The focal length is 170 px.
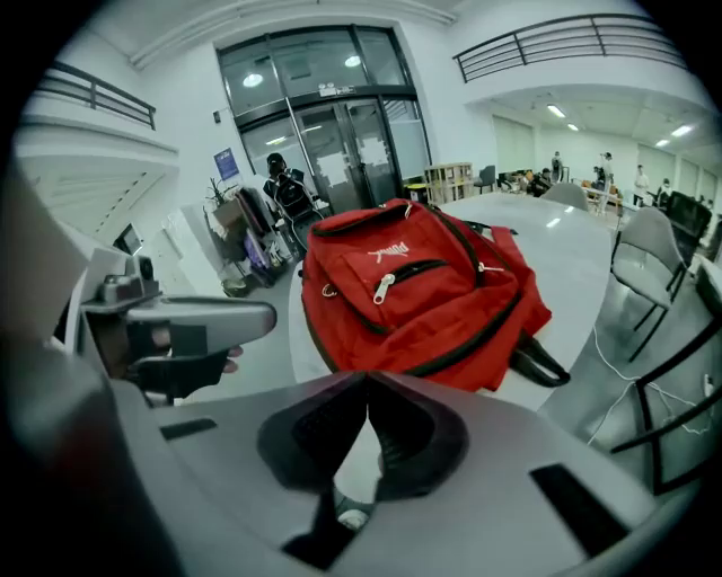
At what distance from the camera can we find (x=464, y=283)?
0.235 meters

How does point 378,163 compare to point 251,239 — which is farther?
point 378,163

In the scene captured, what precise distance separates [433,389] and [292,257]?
2976mm

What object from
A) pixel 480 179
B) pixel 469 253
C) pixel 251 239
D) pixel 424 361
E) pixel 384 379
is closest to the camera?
pixel 384 379

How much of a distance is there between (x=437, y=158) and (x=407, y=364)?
13.150 feet

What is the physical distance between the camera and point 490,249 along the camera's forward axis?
0.254 meters

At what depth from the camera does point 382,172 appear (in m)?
2.894

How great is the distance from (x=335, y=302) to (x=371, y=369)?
0.146 metres

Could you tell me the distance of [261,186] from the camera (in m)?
1.967

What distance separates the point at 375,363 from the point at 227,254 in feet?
8.988

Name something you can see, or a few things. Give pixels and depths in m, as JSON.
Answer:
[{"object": "backpack", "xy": [417, 293], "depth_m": 0.213}]

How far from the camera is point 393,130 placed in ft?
8.371

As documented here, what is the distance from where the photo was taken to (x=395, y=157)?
2.765 meters

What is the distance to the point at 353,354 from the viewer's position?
0.647 feet

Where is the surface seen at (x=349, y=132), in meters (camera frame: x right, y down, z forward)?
(-0.298, -2.719, 2.346)

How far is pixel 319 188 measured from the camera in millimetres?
2660

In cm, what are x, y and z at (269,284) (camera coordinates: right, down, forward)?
(-141.2, -5.3, 227.9)

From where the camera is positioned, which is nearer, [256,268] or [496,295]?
[496,295]
